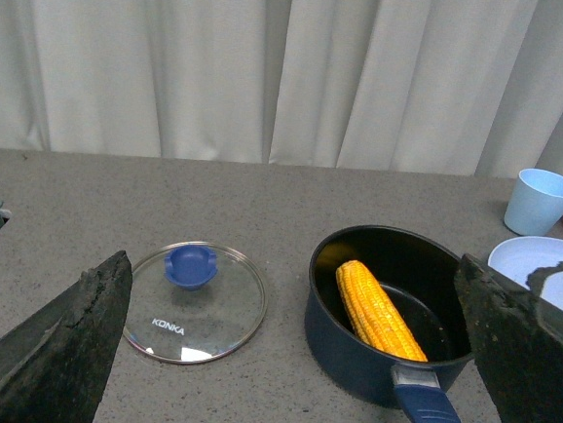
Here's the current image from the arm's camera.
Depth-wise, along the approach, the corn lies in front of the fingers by seven inches.
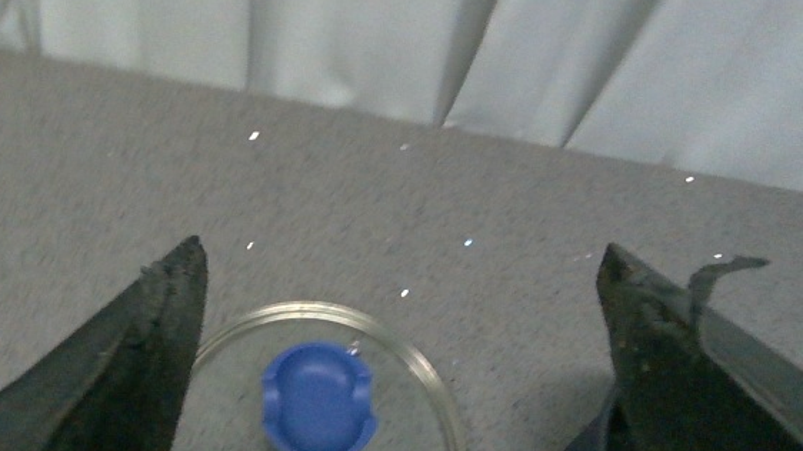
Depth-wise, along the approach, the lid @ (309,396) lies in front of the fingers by four inches.
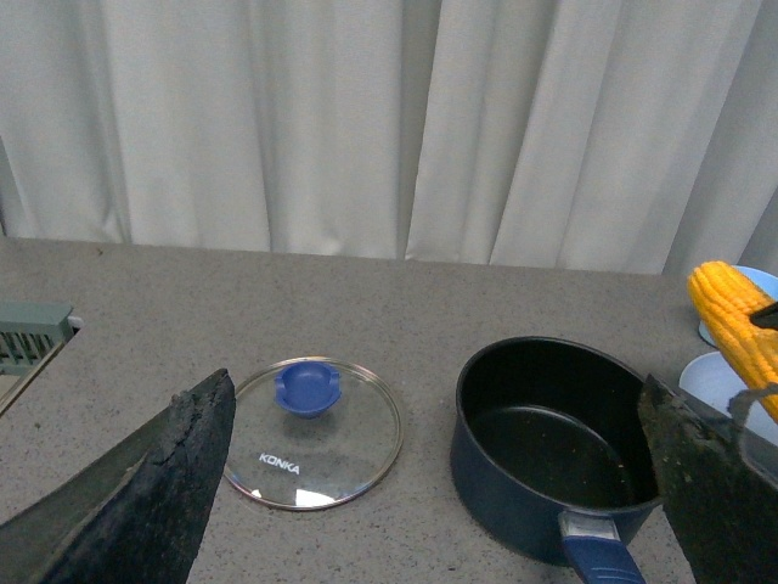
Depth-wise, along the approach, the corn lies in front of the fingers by eight inches.
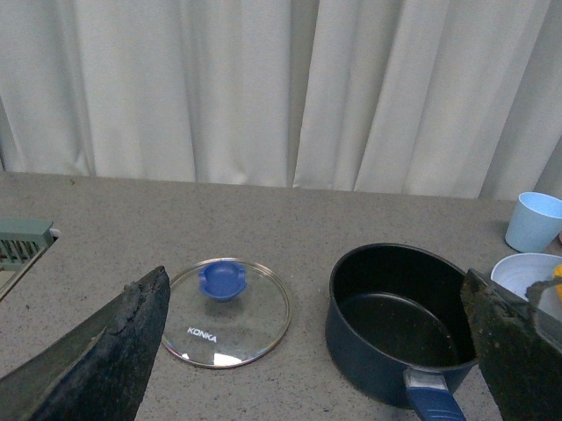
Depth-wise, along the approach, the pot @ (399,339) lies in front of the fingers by eight inches.
